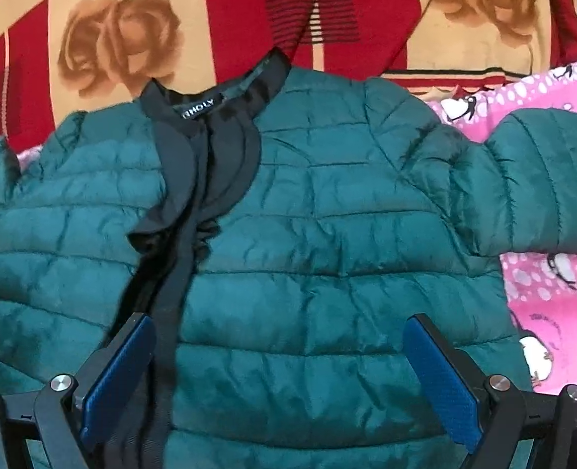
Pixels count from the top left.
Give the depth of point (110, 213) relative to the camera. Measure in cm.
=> Close to 20.9 centimeters.
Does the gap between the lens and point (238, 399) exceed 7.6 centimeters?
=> yes
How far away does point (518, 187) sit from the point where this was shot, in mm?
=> The camera is 166 millimeters from point (518, 187).
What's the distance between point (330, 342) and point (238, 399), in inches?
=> roughly 2.1 inches
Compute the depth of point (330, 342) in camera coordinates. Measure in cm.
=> 14.6 centimeters.
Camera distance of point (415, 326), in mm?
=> About 102 millimeters from the camera.
